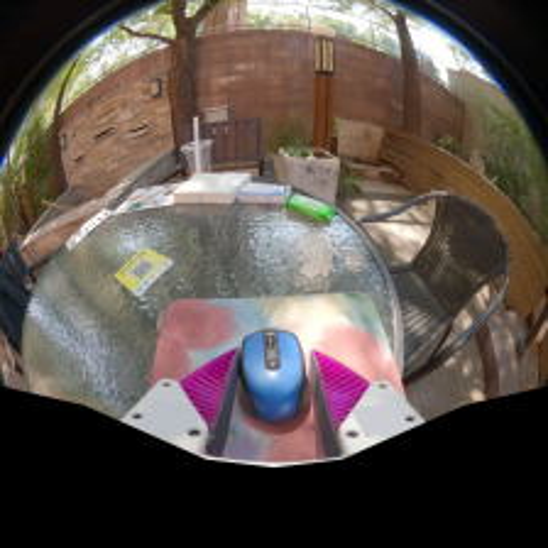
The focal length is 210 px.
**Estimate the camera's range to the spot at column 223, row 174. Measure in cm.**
Around 47.8 centimeters.

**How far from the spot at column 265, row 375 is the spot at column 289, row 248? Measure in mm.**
Around 205 millimeters.

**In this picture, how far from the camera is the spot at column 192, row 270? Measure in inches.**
Around 11.3 inches.

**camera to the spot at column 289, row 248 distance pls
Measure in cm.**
Around 31.9 centimeters.

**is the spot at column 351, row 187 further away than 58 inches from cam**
Yep.

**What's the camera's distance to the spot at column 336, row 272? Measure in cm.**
Around 28.4 centimeters.

